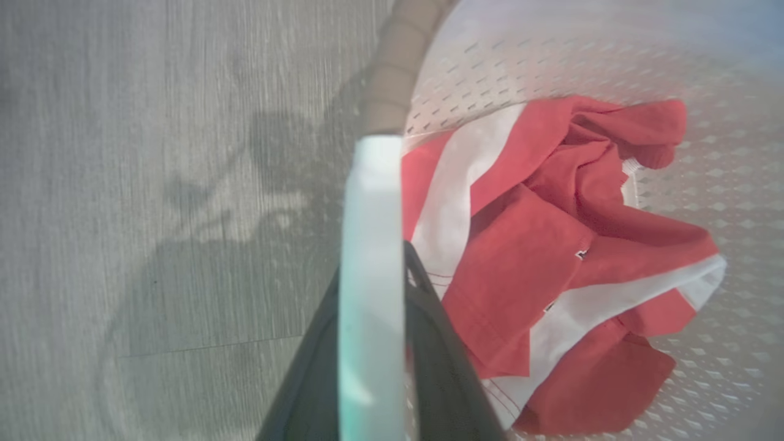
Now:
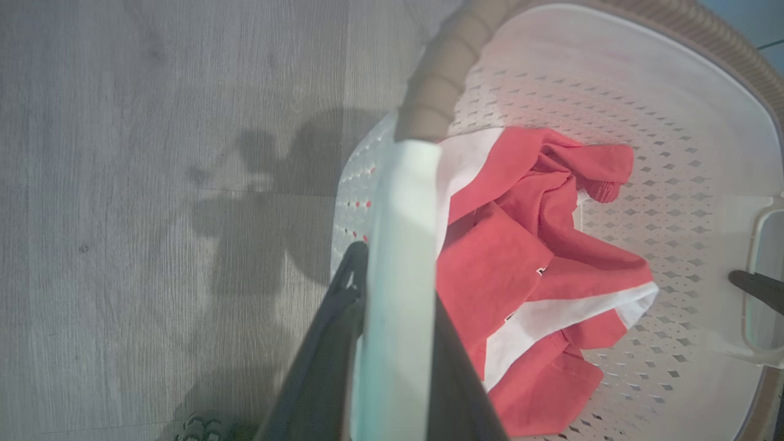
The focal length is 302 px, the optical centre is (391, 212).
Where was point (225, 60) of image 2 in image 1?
[137, 81]
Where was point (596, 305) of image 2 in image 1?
moved
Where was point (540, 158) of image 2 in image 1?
moved
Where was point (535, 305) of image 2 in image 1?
moved
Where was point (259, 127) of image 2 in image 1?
[225, 211]
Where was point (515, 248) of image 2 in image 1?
moved
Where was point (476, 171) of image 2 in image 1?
moved
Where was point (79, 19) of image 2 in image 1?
out of view
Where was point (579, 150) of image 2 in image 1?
moved
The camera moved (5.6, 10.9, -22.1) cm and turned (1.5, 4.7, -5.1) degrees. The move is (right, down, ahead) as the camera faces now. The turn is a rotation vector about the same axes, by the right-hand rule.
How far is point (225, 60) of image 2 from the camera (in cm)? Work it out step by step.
Match in image 1: (137, 81)
Lens distortion: too large to triangulate
Depth ≈ 38.7 cm
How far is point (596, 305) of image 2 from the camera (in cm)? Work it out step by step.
Match in image 1: it moved, so can't triangulate
Depth ≈ 16.3 cm
